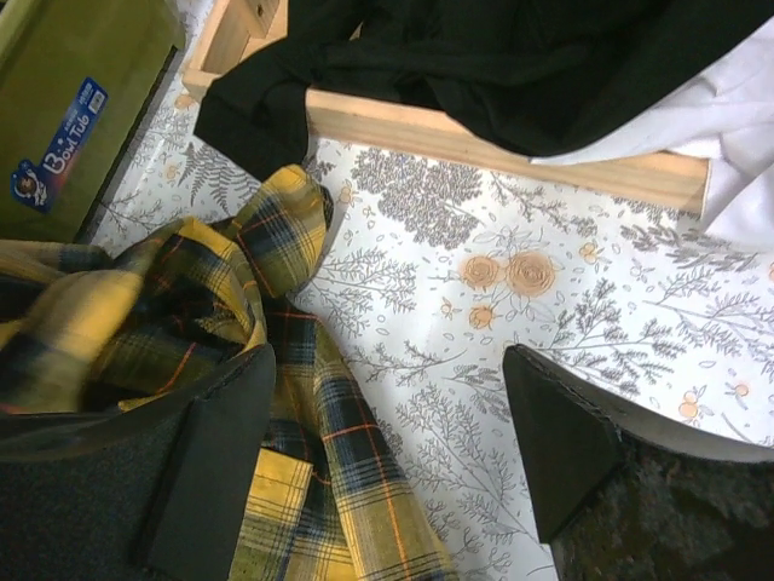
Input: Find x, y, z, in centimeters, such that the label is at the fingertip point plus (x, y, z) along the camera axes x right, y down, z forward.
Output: (-28.7, -10.9, 23.1)
